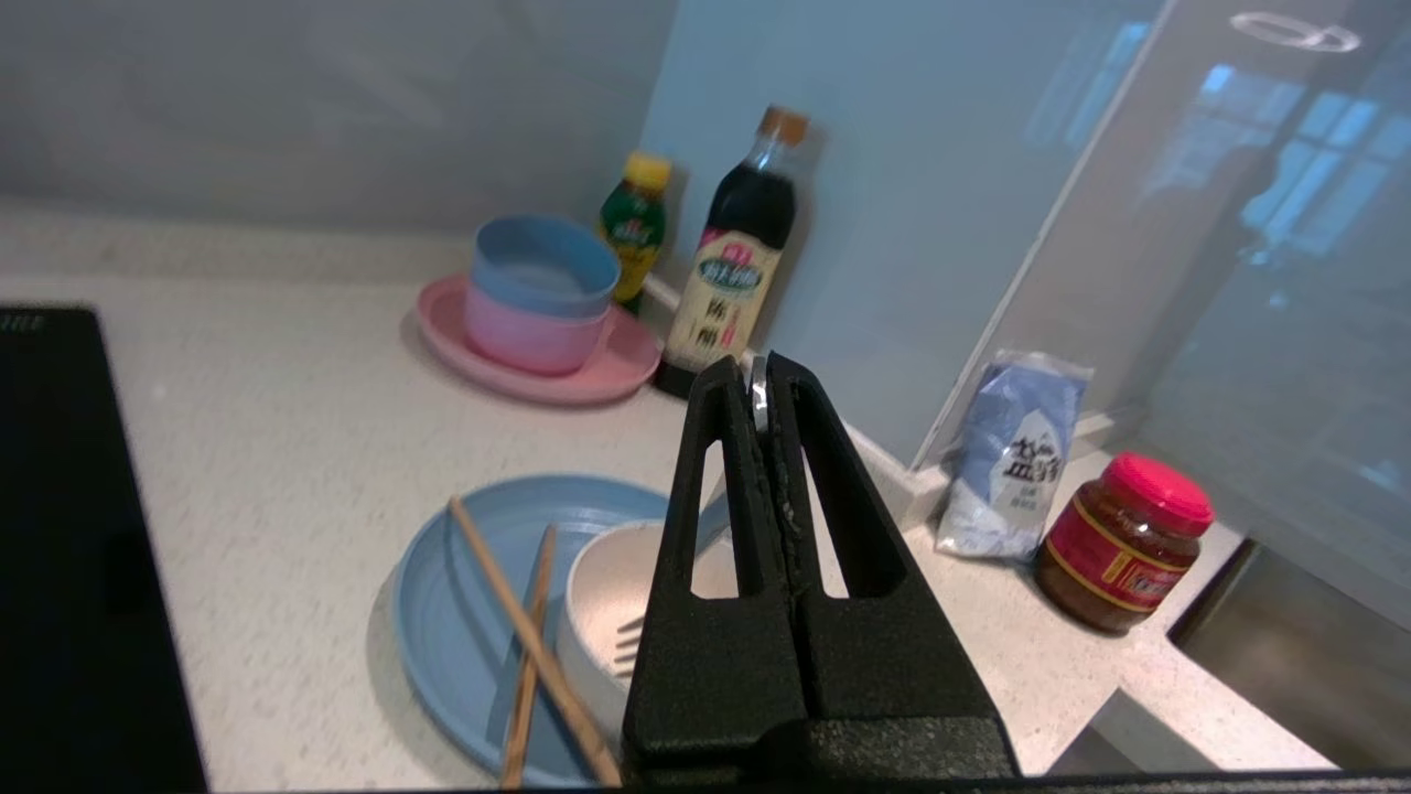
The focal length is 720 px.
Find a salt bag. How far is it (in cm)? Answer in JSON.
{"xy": [1016, 433], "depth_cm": 52.6}
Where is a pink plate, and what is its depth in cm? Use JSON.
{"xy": [620, 365], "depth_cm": 62.1}
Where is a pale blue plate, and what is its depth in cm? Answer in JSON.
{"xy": [458, 648], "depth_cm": 32.2}
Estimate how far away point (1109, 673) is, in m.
0.472
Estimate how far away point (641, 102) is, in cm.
73.9
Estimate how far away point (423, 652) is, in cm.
30.9
